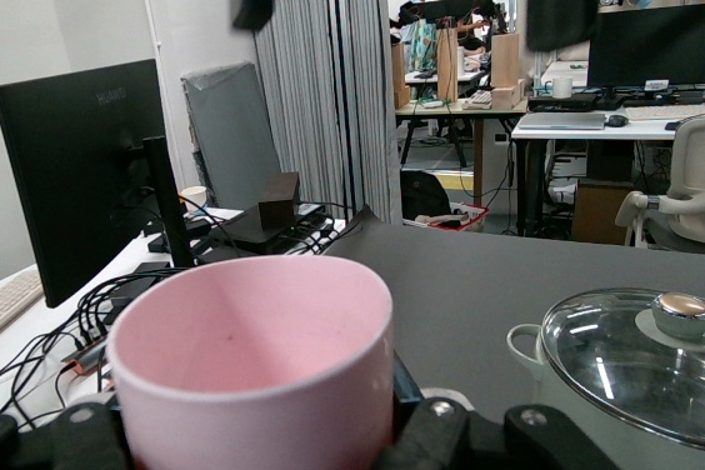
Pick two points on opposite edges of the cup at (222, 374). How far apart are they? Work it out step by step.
Real size ≈ 5.9 cm
Edges: (114, 374), (391, 374)
Size in the image = 391 − 114 = 277 px
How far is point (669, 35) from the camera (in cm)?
207.2
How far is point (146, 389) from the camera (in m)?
0.093
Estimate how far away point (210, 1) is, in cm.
226.6
